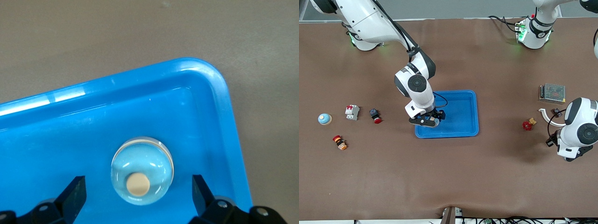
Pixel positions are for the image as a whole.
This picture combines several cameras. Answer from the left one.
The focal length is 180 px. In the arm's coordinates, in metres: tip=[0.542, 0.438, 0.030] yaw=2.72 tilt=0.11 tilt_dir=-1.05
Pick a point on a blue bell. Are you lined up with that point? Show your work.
Blue bell: pixel (141, 176)
Going straight down, the gripper lands at: (138, 178)
Offset right in the picture ≈ 0.005 m
Offset up in the picture ≈ 0.007 m
Picture right, in the arm's axes = (cos(yaw), sin(yaw)) = (cos(2.72), sin(2.72)) = (-0.912, 0.409)
Picture up, in the arm's axes = (-sin(yaw), cos(yaw)) = (-0.409, -0.912)
Move = offset right × picture right + offset up × picture up = 0.005 × (-0.912, 0.409) + 0.007 × (-0.409, -0.912) = (-0.007, -0.004) m
Goal = tip + move = (0.542, 0.438) + (-0.007, -0.004) = (0.535, 0.434) m
Distance to move = √((-0.007)² + (-0.004)²) = 0.008 m
Lined up (within 0.02 m)? 0.008 < 0.02, so yes
